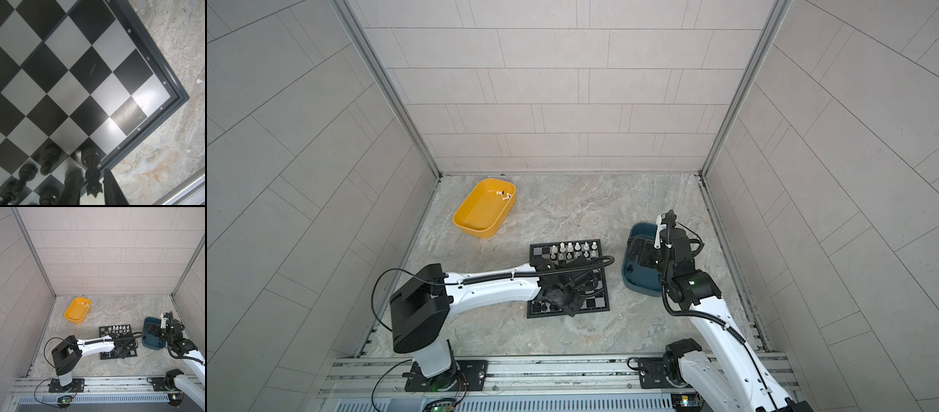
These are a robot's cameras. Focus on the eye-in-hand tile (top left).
(1) I need to center on the board at x=40, y=71. Shift left or right?
Solution: left
(2) How far ahead of the fingertips, along the gripper's axis, is the board at x=40, y=71?
Solution: 4.1 centimeters
(3) In tool terms, how much left/right and up/down until the tool tip points at the black queen at x=90, y=157?
Solution: left: 0.1 centimeters; up: 0.2 centimeters
(4) what's the forward distance to the black queen at x=90, y=157 from the fingertips along the approach axis
Solution: 1.6 centimeters
